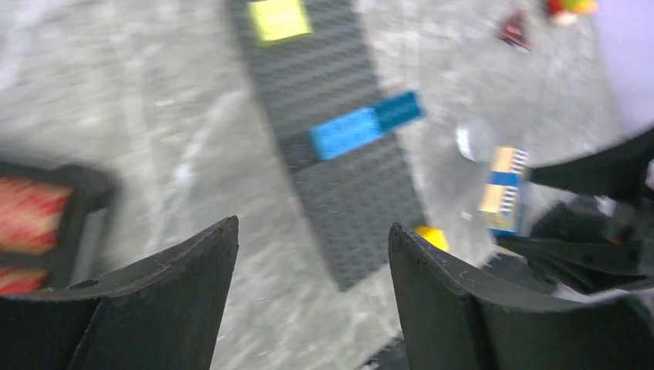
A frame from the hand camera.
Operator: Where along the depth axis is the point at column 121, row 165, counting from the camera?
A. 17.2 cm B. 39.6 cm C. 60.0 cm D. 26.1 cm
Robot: D
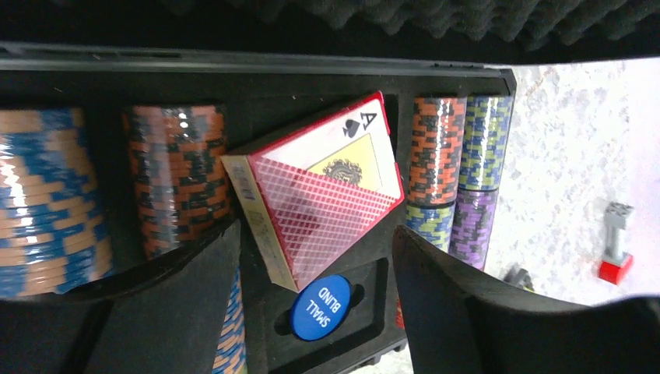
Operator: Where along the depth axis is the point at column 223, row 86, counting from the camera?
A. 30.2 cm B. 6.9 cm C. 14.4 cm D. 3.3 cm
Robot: C
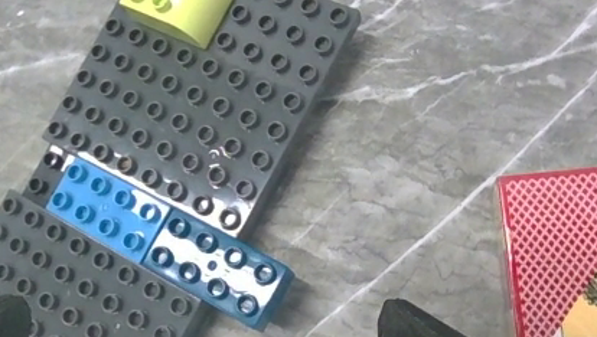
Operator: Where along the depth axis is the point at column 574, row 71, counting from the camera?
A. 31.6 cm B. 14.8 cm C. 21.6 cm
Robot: A
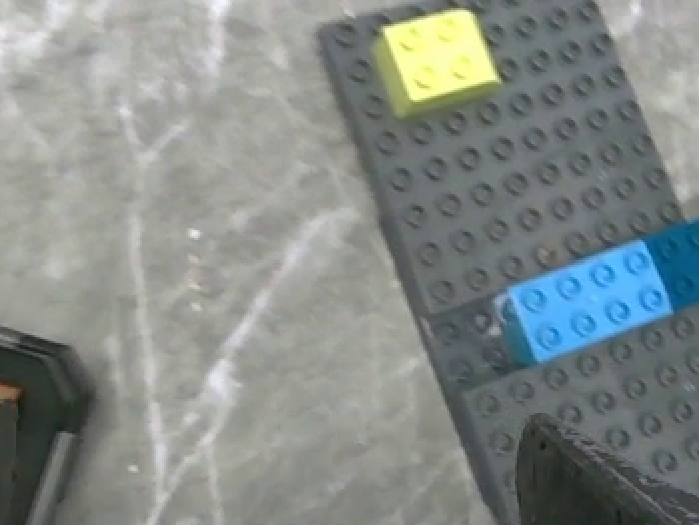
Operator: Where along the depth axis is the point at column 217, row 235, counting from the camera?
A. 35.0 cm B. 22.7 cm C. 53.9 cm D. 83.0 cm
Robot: A
